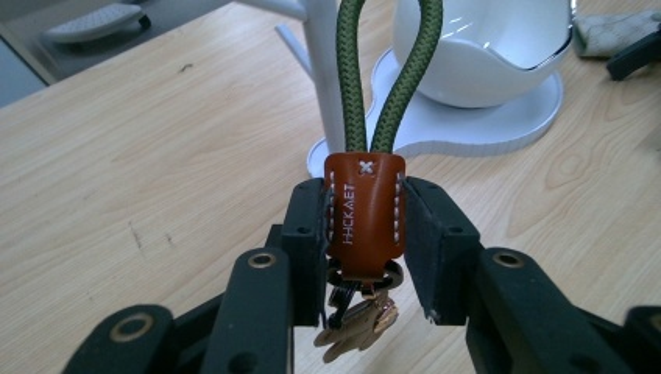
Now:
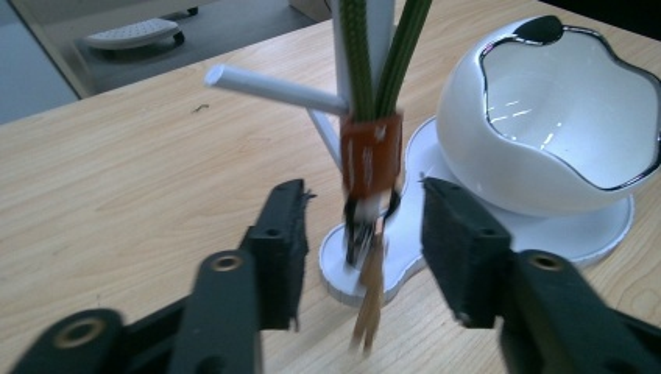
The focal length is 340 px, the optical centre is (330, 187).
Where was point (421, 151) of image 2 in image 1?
[384, 75]
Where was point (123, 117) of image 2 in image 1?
[116, 85]
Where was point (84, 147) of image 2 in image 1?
[87, 114]
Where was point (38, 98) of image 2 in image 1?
[14, 99]
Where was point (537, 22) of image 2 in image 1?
out of view
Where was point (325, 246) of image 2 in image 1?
[311, 156]
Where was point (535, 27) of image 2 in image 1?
out of view
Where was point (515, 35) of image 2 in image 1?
out of view
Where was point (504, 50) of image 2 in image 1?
out of view
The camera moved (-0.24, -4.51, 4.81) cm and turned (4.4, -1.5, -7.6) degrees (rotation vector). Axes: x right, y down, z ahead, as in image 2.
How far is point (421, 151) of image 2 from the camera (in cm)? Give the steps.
Same point in image 1: (384, 75)
Lens distortion: small
Without the rotation = (384, 75) rotated by (-4.4, 1.5, 7.6) degrees = (404, 111)
Parallax in y = 111 - 151 = -40 px
Pixels from centre = 111 - 187 = -76 px
Depth = (focal length * move down - pixels from centre * move ahead) / parallax = (340 * (-4.51) - (-76) * 4.81) / (-40) = (-1533.4 - (-365.56)) / (-40) = -1167.84 / (-40) = 29.2 cm
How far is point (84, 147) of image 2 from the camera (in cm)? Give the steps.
Same point in image 1: (87, 114)
Lens distortion: small
Without the rotation = (87, 114) rotated by (-4.4, 1.5, 7.6) degrees = (114, 112)
Parallax in y = 112 - 147 = -35 px
Pixels from centre = 112 - 187 = -75 px
Depth = (focal length * move down - pixels from centre * move ahead) / parallax = (340 * (-4.51) - (-75) * 4.81) / (-35) = (-1533.4 - (-360.75)) / (-35) = -1172.65 / (-35) = 33.5 cm
